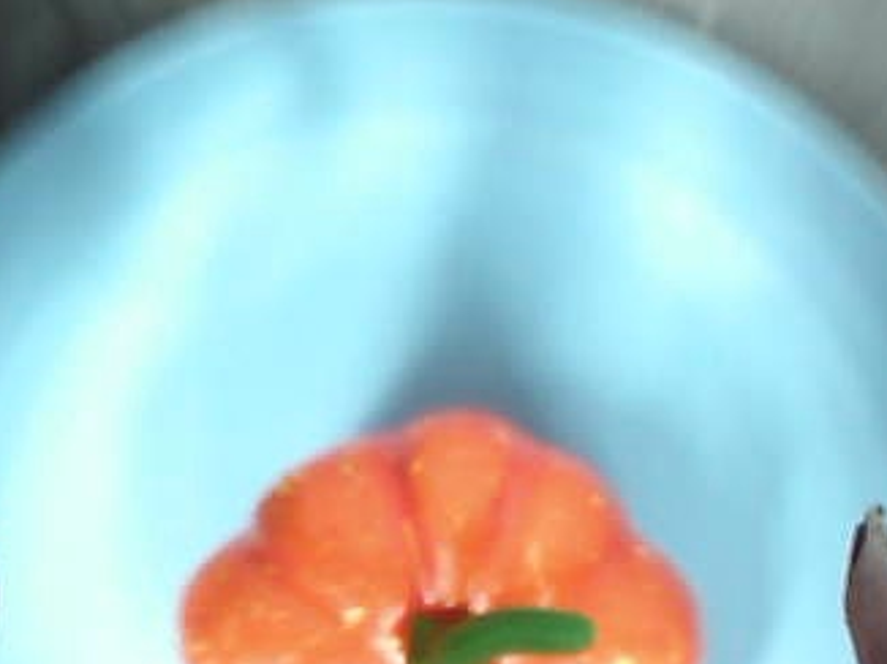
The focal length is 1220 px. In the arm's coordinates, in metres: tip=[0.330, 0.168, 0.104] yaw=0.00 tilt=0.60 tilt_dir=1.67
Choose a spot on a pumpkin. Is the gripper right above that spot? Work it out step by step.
Pumpkin: at (442, 649)
Going straight down, the gripper lands at: (436, 566)
Error right in the image ≈ 0.001 m
Error up in the image ≈ -0.011 m
Image right, in the arm's axes = (cos(yaw), sin(yaw)) = (cos(0.00), sin(0.00)) = (1.000, 0.000)
Image up, in the arm's axes = (-sin(yaw), cos(yaw)) = (0.000, 1.000)
Move = error right × image right + error up × image up = 0.001 × (1.000, 0.000) + (-0.011) × (0.000, 1.000) = (0.001, -0.011) m
Target = tip + move = (0.330, 0.168) + (0.001, -0.011) = (0.331, 0.157) m
Distance to move = √(0.001² + (-0.011)²) = 0.011 m
Lined up (within 0.02 m)? 0.011 < 0.02, so yes
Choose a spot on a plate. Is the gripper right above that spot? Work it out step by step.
Plate: at (338, 208)
Going straight down, the gripper lands at: (436, 566)
Error right in the image ≈ -0.021 m
Error up in the image ≈ 0.067 m
Image right, in the arm's axes = (cos(yaw), sin(yaw)) = (cos(0.00), sin(0.00)) = (1.000, 0.000)
Image up, in the arm's axes = (-sin(yaw), cos(yaw)) = (0.000, 1.000)
Move = error right × image right + error up × image up = -0.021 × (1.000, 0.000) + 0.067 × (0.000, 1.000) = (-0.021, 0.067) m
Target = tip + move = (0.330, 0.168) + (-0.021, 0.067) = (0.309, 0.235) m
Distance to move = √((-0.021)² + 0.067²) = 0.070 m
Lined up (within 0.02 m)? 0.070 ≥ 0.02, so no
